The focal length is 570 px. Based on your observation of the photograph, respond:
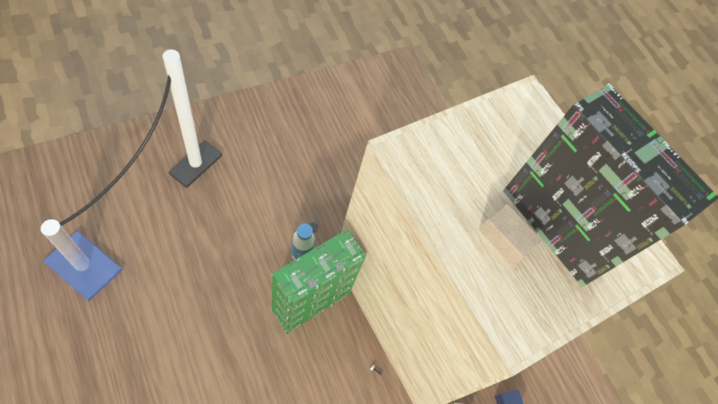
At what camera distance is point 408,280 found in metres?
0.874

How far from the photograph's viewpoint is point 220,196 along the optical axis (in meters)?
1.248

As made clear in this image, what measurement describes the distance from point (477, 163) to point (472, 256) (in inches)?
5.67

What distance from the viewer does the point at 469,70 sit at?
2434mm

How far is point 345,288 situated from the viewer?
3.658 feet

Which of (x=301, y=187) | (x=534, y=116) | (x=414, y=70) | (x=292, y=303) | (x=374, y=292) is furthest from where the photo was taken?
(x=414, y=70)

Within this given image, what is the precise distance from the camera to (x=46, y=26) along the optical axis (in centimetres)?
222.3

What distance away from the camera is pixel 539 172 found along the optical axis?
2.358 feet

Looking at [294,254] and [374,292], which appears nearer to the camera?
[374,292]

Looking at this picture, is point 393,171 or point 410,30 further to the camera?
point 410,30

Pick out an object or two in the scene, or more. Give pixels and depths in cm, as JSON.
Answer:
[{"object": "box", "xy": [510, 234], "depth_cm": 73.5}, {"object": "bottle", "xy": [302, 240], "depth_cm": 111.4}]

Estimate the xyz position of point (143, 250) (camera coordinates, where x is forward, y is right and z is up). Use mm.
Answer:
(1171, -445, -100)

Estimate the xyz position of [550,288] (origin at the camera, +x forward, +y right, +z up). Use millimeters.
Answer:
(750, 253, -114)

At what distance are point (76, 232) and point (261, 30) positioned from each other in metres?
1.451

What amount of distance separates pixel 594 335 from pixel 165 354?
59.35 inches

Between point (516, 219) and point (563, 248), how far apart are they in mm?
75

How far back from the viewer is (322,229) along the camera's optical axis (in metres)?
1.249

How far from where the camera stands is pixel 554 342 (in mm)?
718
